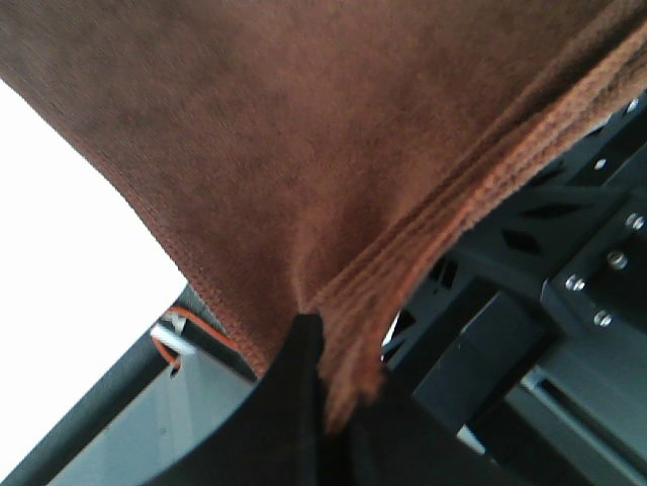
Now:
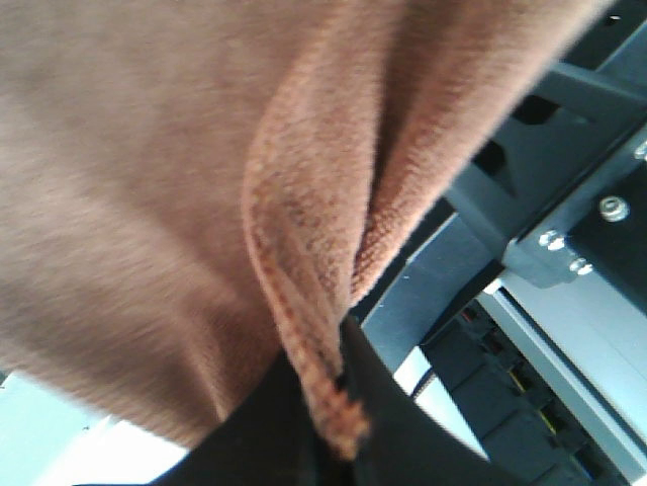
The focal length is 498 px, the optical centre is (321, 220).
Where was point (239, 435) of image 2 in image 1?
on the gripper
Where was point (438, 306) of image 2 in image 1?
[485, 385]
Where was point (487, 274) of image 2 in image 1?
[529, 356]
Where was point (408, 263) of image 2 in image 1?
[461, 334]
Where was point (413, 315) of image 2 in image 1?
[464, 390]
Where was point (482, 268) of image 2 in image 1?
[524, 352]
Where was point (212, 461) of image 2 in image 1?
on the gripper
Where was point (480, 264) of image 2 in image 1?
[522, 347]
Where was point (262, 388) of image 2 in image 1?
on the gripper
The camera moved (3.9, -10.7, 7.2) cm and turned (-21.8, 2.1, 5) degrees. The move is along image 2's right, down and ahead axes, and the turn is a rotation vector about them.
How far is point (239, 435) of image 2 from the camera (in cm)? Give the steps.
Same point in image 1: it moves with the camera, so can't triangulate
Depth by eye: about 7.0 cm
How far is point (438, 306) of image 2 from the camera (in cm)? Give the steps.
Same point in image 1: (485, 385)
Lens distortion: small
Corrected for the turn = (485, 385) rotated by (21.8, -2.1, -5) degrees = (463, 176)
Disparity in y = 176 - 306 = -130 px
Pixels from centre = 176 - 220 = -44 px
Depth = (focal length * move down - pixels from centre * move ahead) / disparity = (498 * (-10.7) - (-44) * 7.2) / (-130) = (-5328.6 - (-316.8)) / (-130) = -5011.8 / (-130) = 38.6 cm
